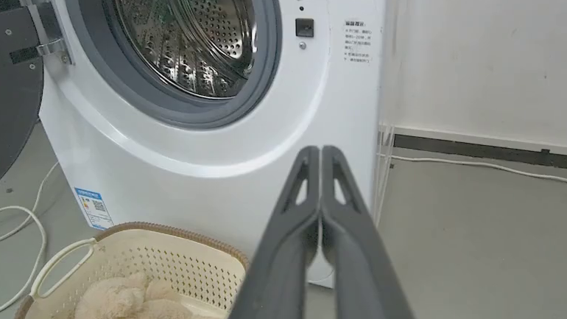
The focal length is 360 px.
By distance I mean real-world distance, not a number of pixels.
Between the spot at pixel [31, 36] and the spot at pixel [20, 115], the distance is 0.120 m.
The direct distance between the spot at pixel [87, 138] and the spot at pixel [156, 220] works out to 0.194 m.
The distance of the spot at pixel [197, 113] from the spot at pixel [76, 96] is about 0.226 m.
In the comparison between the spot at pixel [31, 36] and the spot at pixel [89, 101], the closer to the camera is the spot at pixel [31, 36].
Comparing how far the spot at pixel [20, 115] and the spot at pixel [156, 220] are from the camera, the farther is the spot at pixel [156, 220].
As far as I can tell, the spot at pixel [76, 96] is 0.629 m from the camera.
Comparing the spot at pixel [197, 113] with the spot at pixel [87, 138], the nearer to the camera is the spot at pixel [197, 113].
